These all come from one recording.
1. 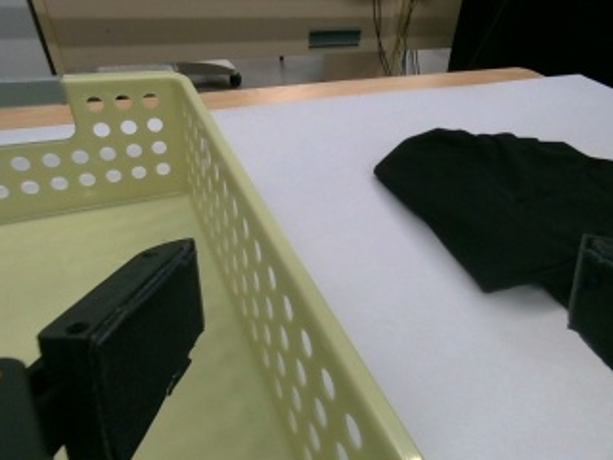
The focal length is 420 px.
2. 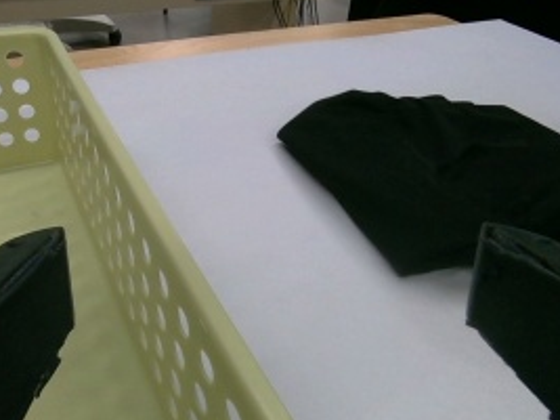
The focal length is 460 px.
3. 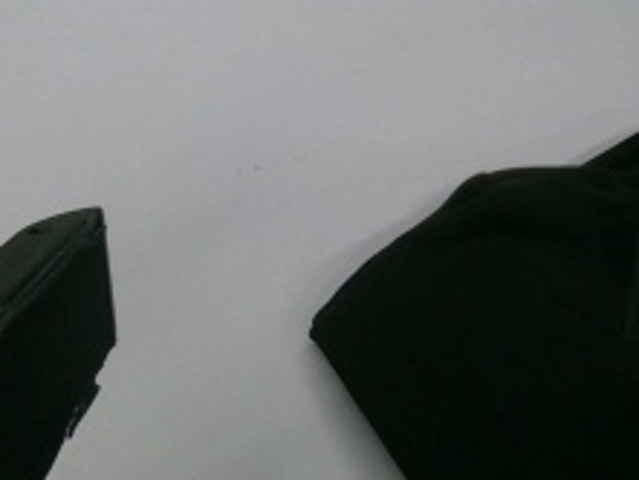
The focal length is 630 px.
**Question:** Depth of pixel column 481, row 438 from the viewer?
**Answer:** 155 millimeters

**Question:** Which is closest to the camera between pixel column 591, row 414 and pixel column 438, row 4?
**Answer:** Pixel column 591, row 414

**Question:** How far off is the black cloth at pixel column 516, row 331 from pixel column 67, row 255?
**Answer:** 125 millimeters

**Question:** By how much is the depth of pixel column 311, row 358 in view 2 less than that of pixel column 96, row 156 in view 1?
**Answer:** 63 millimeters

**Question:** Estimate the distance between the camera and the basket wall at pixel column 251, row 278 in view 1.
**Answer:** 175 millimeters

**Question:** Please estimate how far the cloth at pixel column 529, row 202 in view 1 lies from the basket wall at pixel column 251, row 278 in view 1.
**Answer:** 216 millimeters

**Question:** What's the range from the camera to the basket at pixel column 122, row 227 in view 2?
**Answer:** 163 millimeters

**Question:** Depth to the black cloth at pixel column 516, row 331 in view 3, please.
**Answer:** 170 millimeters

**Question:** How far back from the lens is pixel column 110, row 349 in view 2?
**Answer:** 183 millimeters

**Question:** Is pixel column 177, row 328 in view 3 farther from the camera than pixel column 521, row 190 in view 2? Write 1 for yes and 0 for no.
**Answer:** 0

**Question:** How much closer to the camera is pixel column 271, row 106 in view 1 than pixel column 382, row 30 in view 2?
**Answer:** 198 millimeters

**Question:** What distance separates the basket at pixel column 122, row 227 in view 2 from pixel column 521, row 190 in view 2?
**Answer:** 237 millimeters

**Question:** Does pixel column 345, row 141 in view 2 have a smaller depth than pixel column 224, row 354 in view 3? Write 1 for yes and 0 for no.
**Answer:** 0

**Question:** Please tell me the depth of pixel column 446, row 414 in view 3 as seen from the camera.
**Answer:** 158 millimeters

